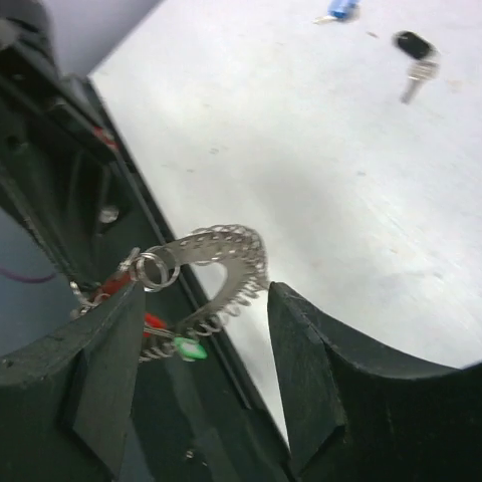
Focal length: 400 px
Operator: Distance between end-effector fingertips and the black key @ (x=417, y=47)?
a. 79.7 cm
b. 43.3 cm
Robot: b
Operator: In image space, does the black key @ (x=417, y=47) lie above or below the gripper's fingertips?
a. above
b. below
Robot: a
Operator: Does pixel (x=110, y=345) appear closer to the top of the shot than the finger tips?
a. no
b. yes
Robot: a
